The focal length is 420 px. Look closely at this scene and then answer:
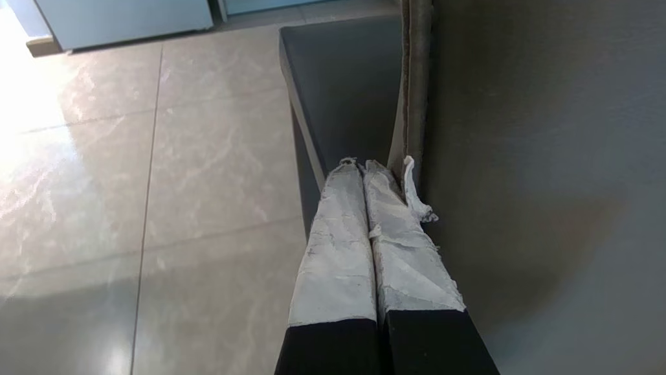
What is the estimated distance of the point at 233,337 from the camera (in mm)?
868

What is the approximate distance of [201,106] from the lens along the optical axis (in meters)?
1.489

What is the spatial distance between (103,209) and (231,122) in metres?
0.485

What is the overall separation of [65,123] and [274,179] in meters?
0.828

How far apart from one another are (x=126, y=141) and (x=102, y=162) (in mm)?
111

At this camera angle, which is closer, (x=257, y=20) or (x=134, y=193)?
(x=134, y=193)

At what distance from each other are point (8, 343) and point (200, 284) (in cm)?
41.3

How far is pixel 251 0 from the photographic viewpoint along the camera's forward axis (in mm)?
1962

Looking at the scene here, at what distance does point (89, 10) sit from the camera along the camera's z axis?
1.720 metres

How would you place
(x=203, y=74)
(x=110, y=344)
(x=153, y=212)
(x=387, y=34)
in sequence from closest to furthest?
(x=387, y=34), (x=110, y=344), (x=153, y=212), (x=203, y=74)

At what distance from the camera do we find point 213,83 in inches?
63.04

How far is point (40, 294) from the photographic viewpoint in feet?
3.137

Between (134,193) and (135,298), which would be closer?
(135,298)

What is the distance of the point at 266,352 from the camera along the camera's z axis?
84.3 cm

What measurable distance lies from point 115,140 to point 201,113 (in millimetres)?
292

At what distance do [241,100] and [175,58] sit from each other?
471 millimetres

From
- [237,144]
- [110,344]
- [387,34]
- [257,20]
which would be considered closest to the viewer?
[387,34]

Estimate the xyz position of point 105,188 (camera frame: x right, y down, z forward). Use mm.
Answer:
(-665, 2, 1209)

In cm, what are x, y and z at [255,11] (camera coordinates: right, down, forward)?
(-37.2, -84.3, 203.1)

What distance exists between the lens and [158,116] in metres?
1.459

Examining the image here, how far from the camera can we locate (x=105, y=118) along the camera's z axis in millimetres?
1459

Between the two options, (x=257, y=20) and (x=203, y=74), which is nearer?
(x=203, y=74)

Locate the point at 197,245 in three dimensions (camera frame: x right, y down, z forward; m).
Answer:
(-0.340, 0.144, 1.045)
